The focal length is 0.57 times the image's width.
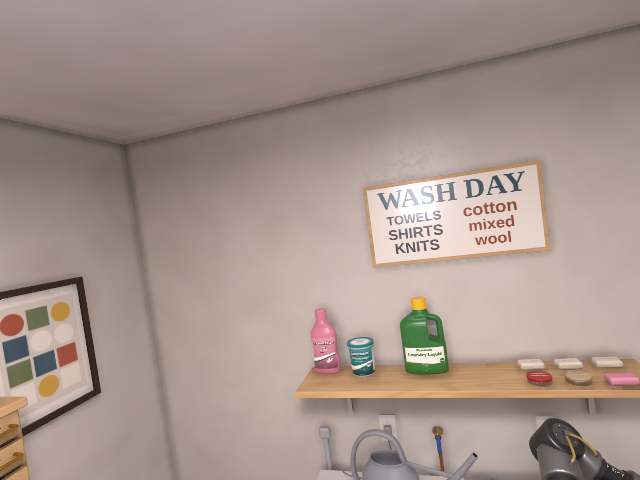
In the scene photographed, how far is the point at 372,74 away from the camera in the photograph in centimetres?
137.2

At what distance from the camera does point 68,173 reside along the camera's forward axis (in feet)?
5.028

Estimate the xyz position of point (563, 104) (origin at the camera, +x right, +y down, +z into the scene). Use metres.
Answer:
(0.863, -0.480, 1.324)

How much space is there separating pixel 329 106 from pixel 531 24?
73.9cm

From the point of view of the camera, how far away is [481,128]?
1.401 m

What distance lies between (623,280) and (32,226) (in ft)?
6.989

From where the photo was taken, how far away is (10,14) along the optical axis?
779 millimetres

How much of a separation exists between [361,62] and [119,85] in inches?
30.86

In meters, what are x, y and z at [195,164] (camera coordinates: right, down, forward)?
(-0.580, -0.352, 1.739)

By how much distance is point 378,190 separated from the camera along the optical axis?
1.507 meters

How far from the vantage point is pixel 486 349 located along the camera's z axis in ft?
4.774

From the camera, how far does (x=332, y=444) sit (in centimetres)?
166.0

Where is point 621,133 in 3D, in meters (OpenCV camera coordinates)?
(1.037, -0.366, 1.284)

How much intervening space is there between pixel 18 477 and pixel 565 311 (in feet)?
5.982

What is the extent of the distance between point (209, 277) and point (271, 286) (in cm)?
31.6

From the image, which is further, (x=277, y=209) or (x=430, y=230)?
(x=277, y=209)

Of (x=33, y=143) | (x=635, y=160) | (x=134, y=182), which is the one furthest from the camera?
(x=134, y=182)

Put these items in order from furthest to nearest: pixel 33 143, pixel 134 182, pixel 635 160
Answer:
1. pixel 134 182
2. pixel 33 143
3. pixel 635 160

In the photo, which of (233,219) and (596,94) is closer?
(596,94)

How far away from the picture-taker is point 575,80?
1308 mm

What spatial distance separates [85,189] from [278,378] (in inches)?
46.55

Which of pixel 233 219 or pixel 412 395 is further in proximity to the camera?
pixel 233 219

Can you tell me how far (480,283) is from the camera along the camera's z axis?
1443mm
